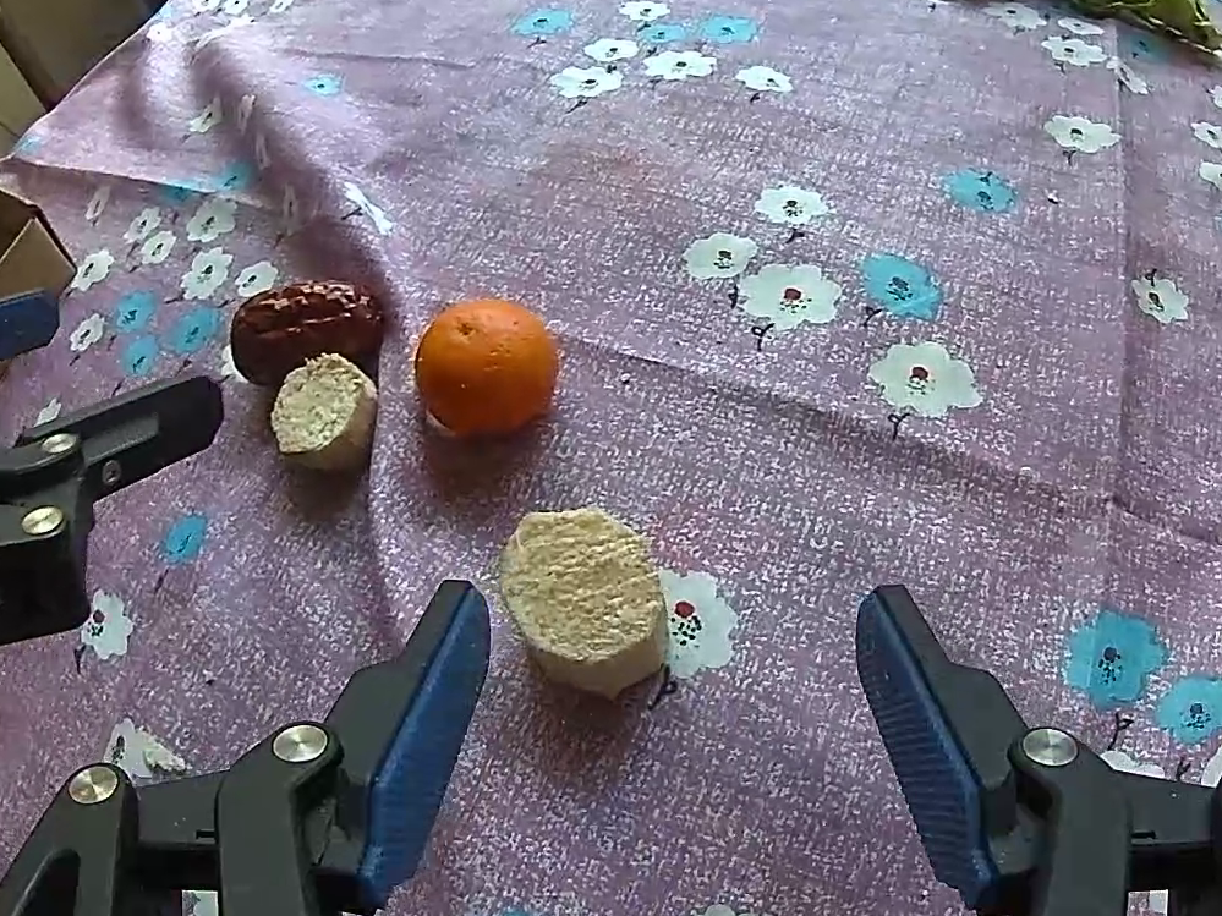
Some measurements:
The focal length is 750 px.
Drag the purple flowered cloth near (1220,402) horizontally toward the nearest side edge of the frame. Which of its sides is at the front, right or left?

right

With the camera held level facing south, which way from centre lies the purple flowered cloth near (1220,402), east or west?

west

